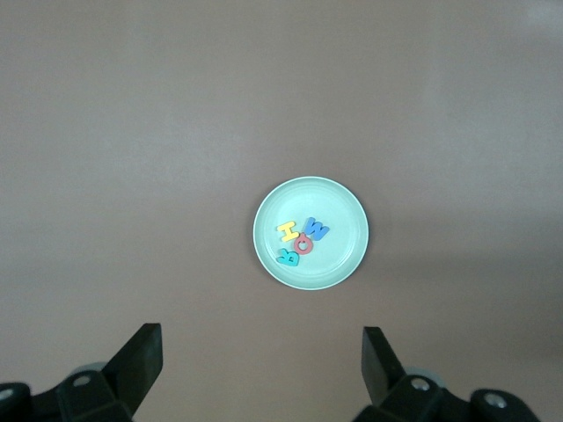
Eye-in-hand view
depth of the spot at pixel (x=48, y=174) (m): 0.627
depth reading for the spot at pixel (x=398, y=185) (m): 0.603
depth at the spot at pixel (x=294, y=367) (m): 0.643
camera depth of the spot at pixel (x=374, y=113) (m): 0.593
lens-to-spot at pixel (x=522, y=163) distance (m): 0.591
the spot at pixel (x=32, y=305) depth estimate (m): 0.653
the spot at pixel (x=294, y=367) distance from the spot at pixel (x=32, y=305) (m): 0.517
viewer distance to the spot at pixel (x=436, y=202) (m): 0.603
